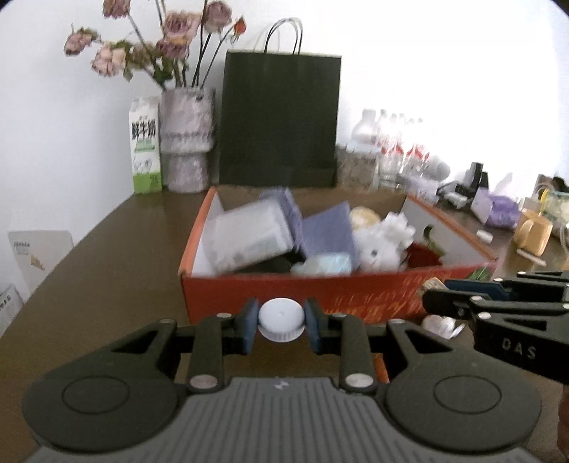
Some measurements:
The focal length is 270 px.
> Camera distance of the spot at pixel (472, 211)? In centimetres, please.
Approximately 61.5 centimetres
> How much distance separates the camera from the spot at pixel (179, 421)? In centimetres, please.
Approximately 4.2 centimetres
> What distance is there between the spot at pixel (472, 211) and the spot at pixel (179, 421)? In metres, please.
Approximately 0.811 metres
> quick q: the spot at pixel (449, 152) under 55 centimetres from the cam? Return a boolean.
False
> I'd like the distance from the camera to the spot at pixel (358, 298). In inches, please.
Approximately 8.3 inches
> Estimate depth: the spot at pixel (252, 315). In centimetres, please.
Approximately 10.9 centimetres
